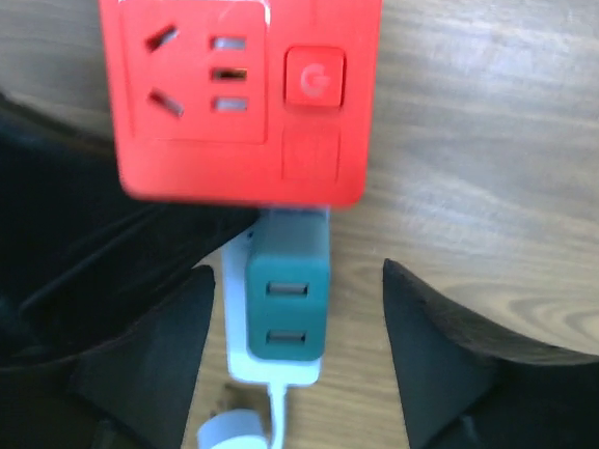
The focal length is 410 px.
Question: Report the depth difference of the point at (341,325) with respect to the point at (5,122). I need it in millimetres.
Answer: 125 millimeters

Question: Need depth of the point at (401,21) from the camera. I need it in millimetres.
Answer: 158 millimeters

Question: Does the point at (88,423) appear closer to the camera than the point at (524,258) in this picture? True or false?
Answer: True

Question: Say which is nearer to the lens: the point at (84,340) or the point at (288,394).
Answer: The point at (84,340)

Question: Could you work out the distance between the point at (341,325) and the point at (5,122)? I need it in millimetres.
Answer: 168 millimeters

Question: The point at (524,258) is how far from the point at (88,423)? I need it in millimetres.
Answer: 190 millimeters

